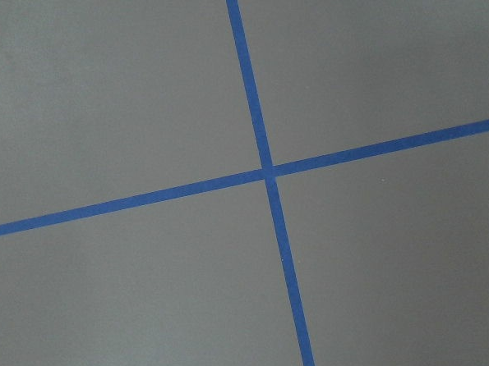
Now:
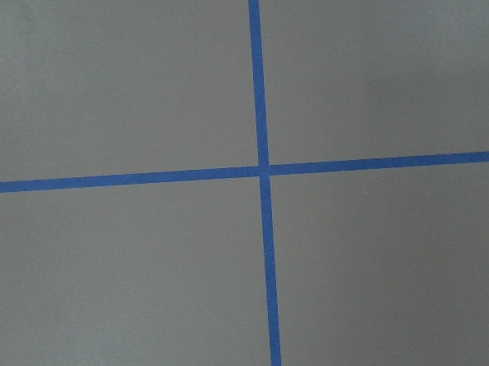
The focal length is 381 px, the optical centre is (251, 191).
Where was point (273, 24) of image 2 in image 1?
[255, 17]
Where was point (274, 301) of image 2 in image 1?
[300, 309]
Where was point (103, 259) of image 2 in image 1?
[118, 287]
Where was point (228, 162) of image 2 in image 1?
[229, 170]
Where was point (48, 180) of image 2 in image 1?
[52, 215]
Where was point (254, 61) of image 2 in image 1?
[241, 60]
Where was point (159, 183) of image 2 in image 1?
[162, 202]
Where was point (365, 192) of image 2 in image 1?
[380, 180]
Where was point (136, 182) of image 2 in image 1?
[139, 204]
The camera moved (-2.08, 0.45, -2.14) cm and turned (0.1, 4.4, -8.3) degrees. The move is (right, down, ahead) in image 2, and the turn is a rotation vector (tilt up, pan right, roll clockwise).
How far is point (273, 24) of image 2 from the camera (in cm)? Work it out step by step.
In image 1: (255, 17)
Lens distortion: small
With the camera's turn undone = (255, 17) rotated by (-0.1, -4.4, 8.3) degrees = (251, 18)
Shift in x = 251 - 273 = -22 px
Pixels from centre = 251 - 251 = 0 px
Depth = (focal length * move right - pixels from centre * move ahead) / shift = (381 * (-2.08) - 0 * (-2.14)) / (-22) = (-792.48 - 0) / (-22) = -792.48 / (-22) = 36.0 cm
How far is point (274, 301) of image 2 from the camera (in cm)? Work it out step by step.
In image 1: (300, 309)
Lens distortion: small
With the camera's turn undone = (300, 309) rotated by (-0.1, -4.4, 8.3) degrees = (253, 313)
Shift in x = 253 - 274 = -21 px
Pixels from centre = 253 - 251 = 2 px
Depth = (focal length * move right - pixels from centre * move ahead) / shift = (381 * (-2.08) - 2 * (-2.14)) / (-21) = (-792.48 - (-4.28)) / (-21) = -788.2 / (-21) = 37.5 cm
